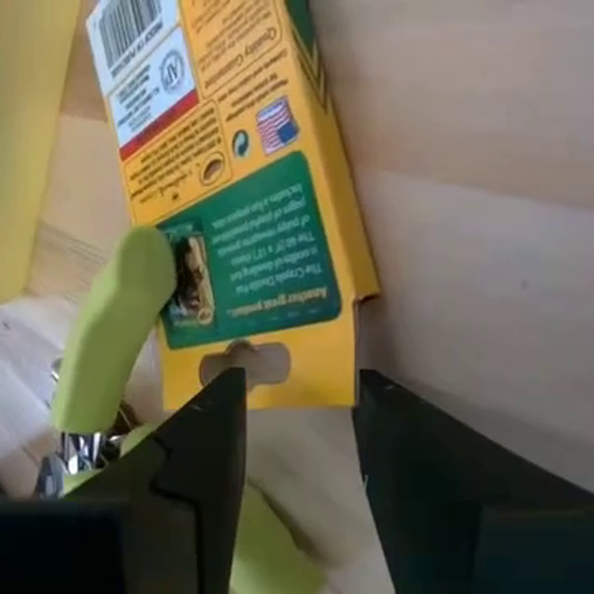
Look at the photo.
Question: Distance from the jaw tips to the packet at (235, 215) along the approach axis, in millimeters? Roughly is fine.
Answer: 23 millimetres

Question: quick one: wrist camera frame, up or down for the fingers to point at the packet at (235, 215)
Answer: up

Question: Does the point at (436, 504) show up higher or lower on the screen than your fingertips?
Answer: lower

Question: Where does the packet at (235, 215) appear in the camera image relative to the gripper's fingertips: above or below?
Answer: above

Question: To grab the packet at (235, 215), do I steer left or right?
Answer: left

